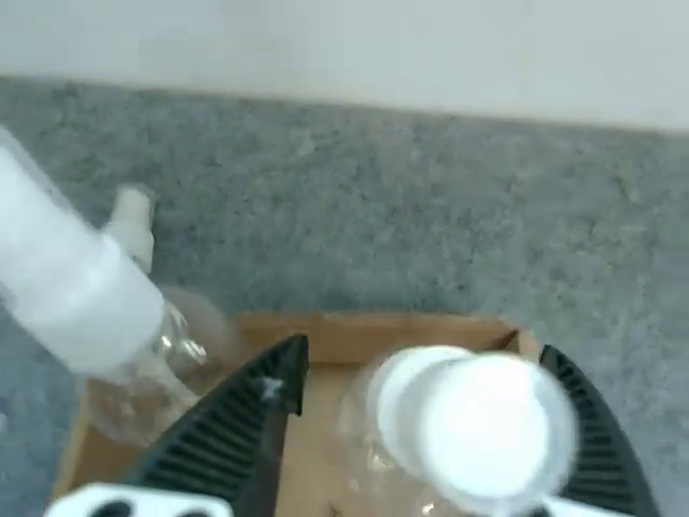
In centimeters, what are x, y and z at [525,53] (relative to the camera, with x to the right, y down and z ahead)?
(8.1, -9.9, 23.4)

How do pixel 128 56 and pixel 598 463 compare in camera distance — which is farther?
pixel 128 56

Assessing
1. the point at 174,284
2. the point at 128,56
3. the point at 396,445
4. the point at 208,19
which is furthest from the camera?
the point at 128,56

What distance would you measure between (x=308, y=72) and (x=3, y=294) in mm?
213

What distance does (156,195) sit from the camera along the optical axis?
9.78 inches

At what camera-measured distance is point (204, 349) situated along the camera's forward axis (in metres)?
0.118

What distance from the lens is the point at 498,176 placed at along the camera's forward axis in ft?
0.801

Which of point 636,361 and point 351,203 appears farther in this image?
point 351,203

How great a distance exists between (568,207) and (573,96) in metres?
0.062

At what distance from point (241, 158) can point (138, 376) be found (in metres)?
0.169

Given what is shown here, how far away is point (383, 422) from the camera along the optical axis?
0.077m

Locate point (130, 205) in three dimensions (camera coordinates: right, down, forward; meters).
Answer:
(-0.106, -0.025, 0.228)

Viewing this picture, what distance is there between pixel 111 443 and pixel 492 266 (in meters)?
0.168

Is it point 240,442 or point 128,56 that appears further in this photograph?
point 128,56

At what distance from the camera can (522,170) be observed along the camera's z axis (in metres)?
0.245

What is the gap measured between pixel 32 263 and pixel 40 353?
0.162 meters

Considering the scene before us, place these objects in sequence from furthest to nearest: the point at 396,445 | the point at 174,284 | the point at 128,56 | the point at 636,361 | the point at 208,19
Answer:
the point at 128,56 → the point at 208,19 → the point at 174,284 → the point at 636,361 → the point at 396,445

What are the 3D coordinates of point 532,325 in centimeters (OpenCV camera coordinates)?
(7.5, 2.9, 20.9)

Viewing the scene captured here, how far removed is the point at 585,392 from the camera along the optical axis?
0.098m

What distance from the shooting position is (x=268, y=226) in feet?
0.777

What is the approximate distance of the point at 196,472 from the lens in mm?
81

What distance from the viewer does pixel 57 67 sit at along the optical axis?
0.943ft

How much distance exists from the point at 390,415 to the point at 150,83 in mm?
276
